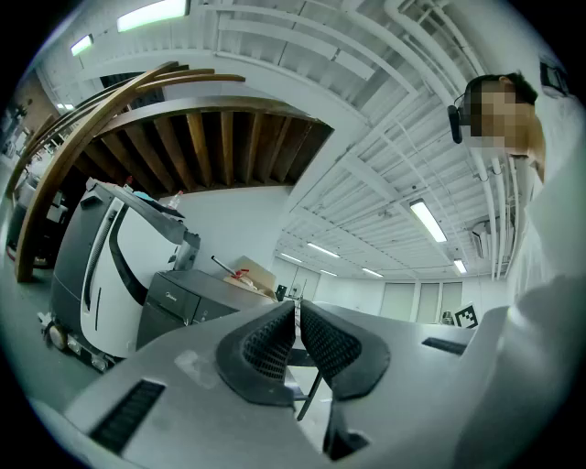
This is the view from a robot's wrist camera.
How much further away from here is the point at (352,301) than the point at (353,186)?
3.19 meters
Which is closer to the camera if you compare the point at (208,202) and the point at (230,136)?
the point at (230,136)
Does the camera see the point at (255,241) from a shorter distance than the point at (324,173)?
no
What's the camera depth reading for the point at (185,187)?
1.53 meters
Please give distance of the point at (255,241) from the point at (185,187).
1.25 meters
